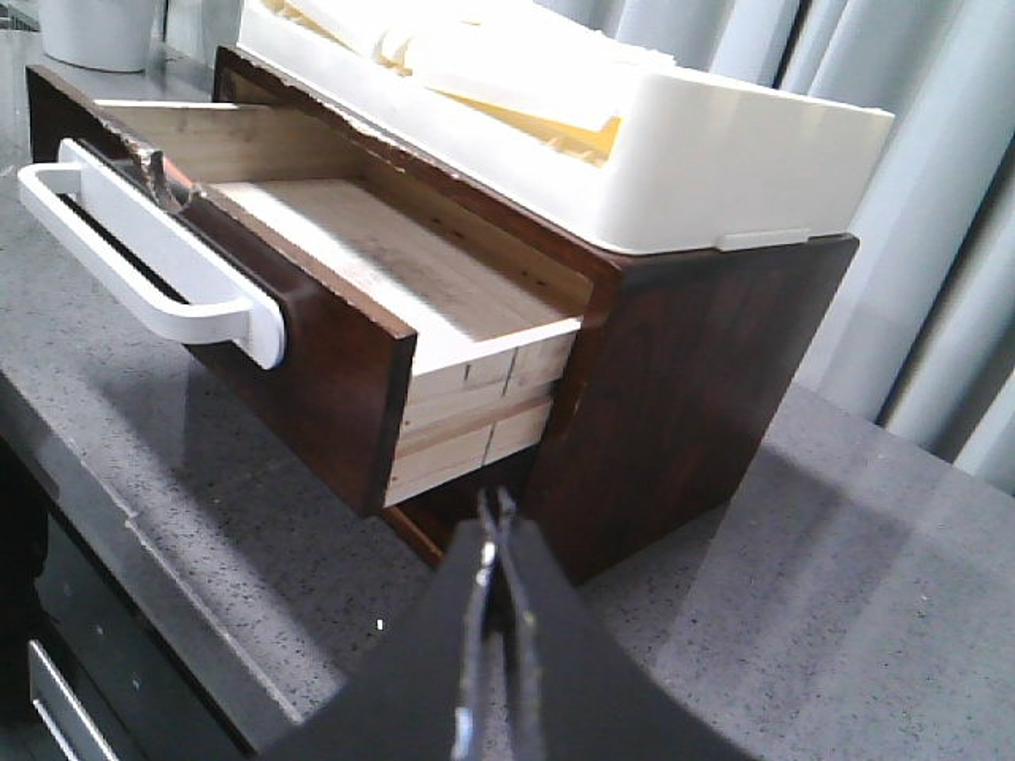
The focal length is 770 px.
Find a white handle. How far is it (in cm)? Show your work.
Location: (233, 309)
Opposite edges: (120, 301), (181, 226)
Size in pixels = sqrt((181 - 120)^2 + (301 - 226)^2) = 97 px
Actual size: about 3.9 cm
Distance = focal length * actual size / size in pixels = 770 * 3.9 / 97 = 31.0 cm
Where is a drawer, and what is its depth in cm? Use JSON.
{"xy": [392, 332], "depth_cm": 26.2}
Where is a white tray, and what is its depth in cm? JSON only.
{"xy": [720, 162], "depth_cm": 34.5}
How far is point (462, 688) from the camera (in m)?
0.07
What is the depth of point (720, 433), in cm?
48.9
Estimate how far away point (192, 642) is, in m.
0.38
